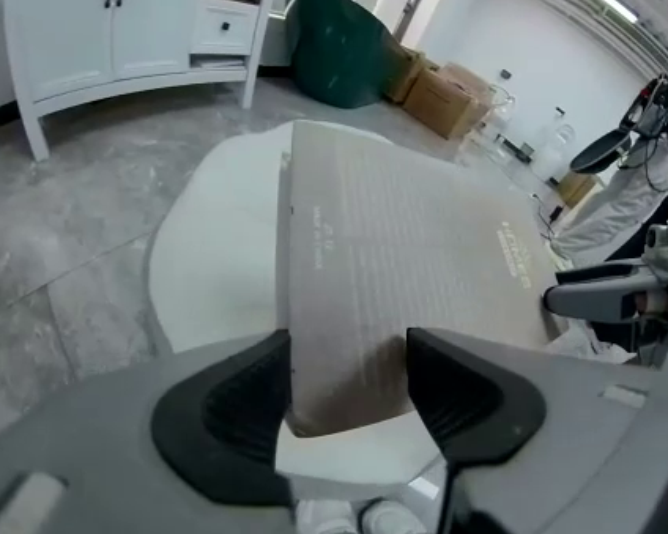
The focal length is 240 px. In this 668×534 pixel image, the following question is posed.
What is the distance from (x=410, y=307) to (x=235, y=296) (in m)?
0.259

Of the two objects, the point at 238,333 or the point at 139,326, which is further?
the point at 139,326

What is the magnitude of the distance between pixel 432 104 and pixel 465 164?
68.0cm

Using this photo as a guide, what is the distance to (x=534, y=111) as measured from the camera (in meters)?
2.625

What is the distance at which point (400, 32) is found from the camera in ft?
6.758

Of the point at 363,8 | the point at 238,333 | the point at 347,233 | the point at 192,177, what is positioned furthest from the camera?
the point at 363,8

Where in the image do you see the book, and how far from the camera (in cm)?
(399, 241), 12.2 cm

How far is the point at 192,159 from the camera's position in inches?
28.49

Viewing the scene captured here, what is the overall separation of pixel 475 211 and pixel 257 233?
33.4 cm

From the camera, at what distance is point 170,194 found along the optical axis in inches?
24.60

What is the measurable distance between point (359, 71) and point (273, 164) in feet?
3.913

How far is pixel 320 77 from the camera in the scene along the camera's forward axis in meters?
1.179

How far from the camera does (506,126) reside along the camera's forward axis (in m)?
2.894

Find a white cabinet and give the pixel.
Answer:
[131, 7]

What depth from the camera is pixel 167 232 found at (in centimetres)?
30.9

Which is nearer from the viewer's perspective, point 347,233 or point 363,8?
point 347,233

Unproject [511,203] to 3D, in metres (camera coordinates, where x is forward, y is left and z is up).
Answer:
(0.164, -0.147, 0.048)

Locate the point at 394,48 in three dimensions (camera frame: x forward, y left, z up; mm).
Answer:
(1131, -382, 1414)

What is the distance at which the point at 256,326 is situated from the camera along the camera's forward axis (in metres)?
0.305
